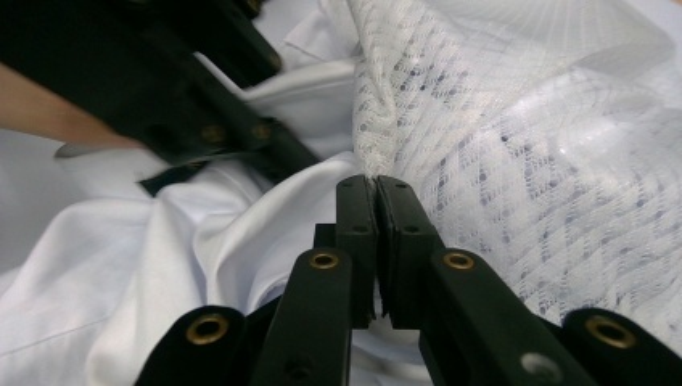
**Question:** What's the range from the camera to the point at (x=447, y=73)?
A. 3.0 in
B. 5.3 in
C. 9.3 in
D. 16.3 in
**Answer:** B.

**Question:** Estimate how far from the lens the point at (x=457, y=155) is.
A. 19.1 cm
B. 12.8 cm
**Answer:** B.

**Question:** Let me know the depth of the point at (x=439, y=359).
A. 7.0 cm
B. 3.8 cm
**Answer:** A.

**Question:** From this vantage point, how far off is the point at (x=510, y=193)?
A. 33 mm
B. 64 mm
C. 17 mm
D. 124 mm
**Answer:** D.

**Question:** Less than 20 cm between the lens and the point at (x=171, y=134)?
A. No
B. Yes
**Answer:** B.

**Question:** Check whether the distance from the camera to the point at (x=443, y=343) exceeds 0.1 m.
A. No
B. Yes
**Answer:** A.

